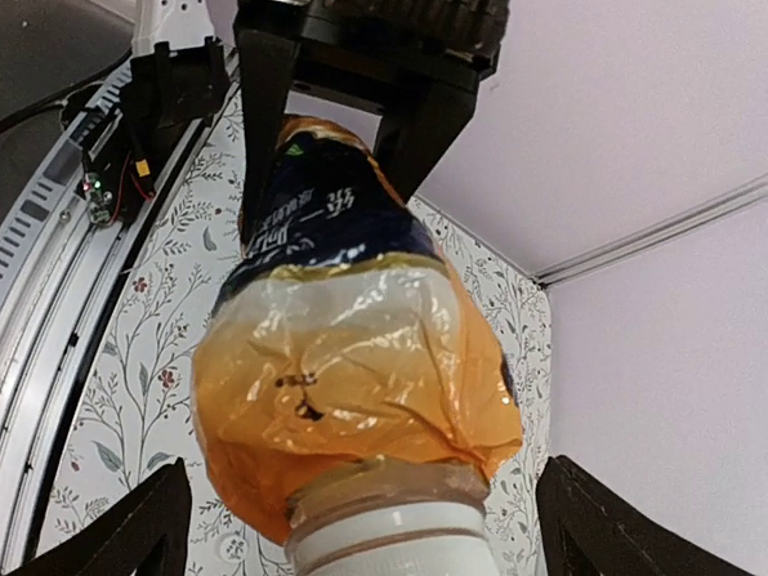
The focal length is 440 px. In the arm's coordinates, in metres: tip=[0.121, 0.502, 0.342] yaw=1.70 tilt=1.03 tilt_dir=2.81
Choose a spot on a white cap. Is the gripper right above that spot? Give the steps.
White cap: pixel (434, 537)
Where the gripper would land: (142, 454)
Gap right in the image ≈ -0.023 m (as if seen from straight overhead; perspective puts the point's pixel right of the landing spot)
Gap up in the image ≈ -0.003 m
Image right, in the arm's axes = (cos(yaw), sin(yaw)) = (cos(1.70), sin(1.70)) = (-0.129, 0.992)
Image up, in the arm's axes = (-sin(yaw), cos(yaw)) = (-0.992, -0.129)
Move = gap right * image right + gap up * image up = -0.023 * (-0.129, 0.992) + (-0.003) * (-0.992, -0.129) = (0.006, -0.022) m
New position = tip + move = (0.121, 0.502) + (0.006, -0.022) = (0.127, 0.480) m
Distance to move = sqrt(0.006^2 + (-0.022)^2) = 0.023 m
Lined up (within 0.02 m)? 0.023 >= 0.02, so no
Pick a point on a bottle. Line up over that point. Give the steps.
Bottle: pixel (383, 517)
Where the gripper would land: (142, 454)
Gap right in the image ≈ -0.028 m (as if seen from straight overhead; perspective puts the point's pixel right of the landing spot)
Gap up in the image ≈ 0.000 m
Image right, in the arm's axes = (cos(yaw), sin(yaw)) = (cos(1.70), sin(1.70)) = (-0.129, 0.992)
Image up, in the arm's axes = (-sin(yaw), cos(yaw)) = (-0.992, -0.129)
Move = gap right * image right + gap up * image up = -0.028 * (-0.129, 0.992) + 0.000 * (-0.992, -0.129) = (0.004, -0.028) m
New position = tip + move = (0.121, 0.502) + (0.004, -0.028) = (0.125, 0.474) m
Distance to move = sqrt(0.004^2 + (-0.028)^2) = 0.028 m
Already lined up (within 0.02 m)? 0.028 >= 0.02, so no
